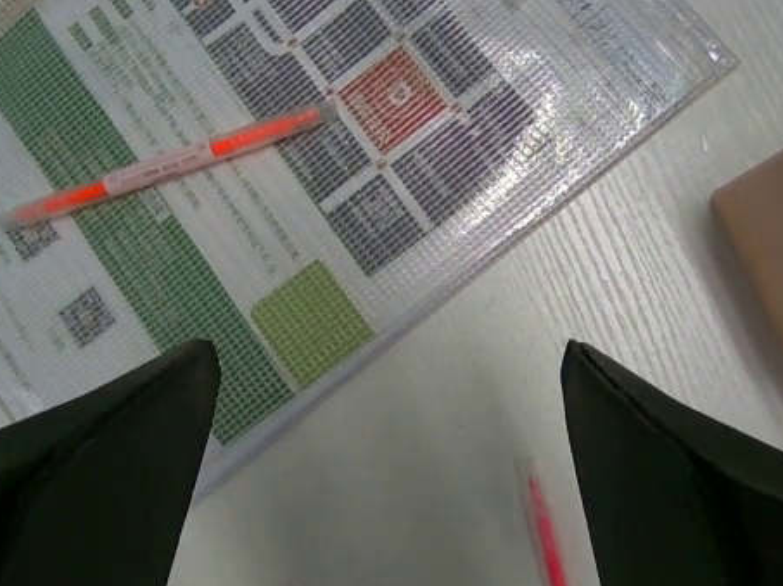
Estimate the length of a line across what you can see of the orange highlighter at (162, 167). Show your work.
Actual span ≈ 15.6 cm
Edges: (0, 221), (335, 110)
Apparent span = √((335 - 0)² + (221 - 110)²) = 353 px
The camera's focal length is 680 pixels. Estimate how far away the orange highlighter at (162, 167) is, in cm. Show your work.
Depth = focal length · actual span / apparent span = 680 · 15.6 / 353 = 30.1 cm
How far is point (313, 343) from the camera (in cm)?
27.5
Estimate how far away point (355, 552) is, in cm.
27.1
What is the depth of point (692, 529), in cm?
8.3
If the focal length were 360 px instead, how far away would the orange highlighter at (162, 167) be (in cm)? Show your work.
Depth = focal length · actual span / apparent span = 360 · 15.6 / 353 = 15.9 cm
